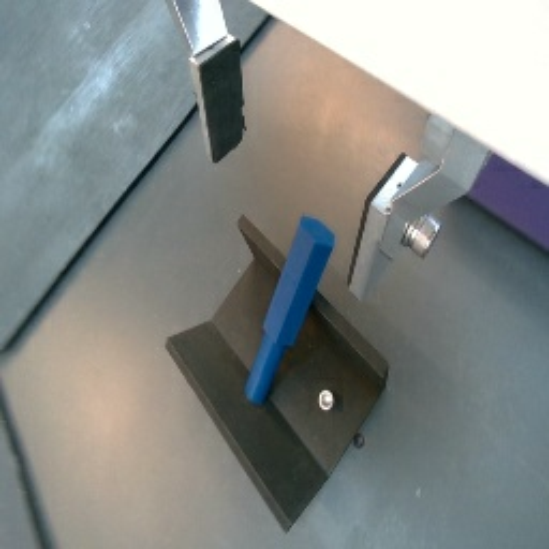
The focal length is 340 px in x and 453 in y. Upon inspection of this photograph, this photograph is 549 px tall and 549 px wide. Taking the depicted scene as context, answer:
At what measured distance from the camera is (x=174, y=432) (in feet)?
0.821

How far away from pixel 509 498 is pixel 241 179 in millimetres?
256

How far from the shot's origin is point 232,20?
0.346 m

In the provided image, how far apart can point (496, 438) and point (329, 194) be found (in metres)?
0.169

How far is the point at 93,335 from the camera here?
11.73 inches

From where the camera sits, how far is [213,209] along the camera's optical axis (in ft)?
0.998

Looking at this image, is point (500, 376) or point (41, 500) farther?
point (41, 500)

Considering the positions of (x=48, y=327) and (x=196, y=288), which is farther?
(x=48, y=327)

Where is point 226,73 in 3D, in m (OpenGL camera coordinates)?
(-0.018, 0.066, -0.145)

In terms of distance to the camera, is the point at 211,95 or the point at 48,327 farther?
the point at 48,327

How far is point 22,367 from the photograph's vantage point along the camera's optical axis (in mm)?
309

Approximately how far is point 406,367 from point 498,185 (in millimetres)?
106

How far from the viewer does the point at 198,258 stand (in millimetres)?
292

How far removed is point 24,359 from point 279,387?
25.0 centimetres

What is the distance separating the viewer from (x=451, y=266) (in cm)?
23.2

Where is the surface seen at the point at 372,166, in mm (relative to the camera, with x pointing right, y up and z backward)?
(85, 66, -273)

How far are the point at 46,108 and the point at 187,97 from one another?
0.424ft

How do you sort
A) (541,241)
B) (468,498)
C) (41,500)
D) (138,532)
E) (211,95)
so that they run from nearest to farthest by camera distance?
(211,95), (468,498), (541,241), (138,532), (41,500)

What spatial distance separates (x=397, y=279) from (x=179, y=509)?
19.7cm

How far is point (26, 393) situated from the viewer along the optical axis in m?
0.299

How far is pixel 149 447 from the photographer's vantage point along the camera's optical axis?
0.252 m

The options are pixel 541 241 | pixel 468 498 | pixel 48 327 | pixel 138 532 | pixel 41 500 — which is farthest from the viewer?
pixel 48 327

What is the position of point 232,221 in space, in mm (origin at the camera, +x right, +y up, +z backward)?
(-31, 34, -294)
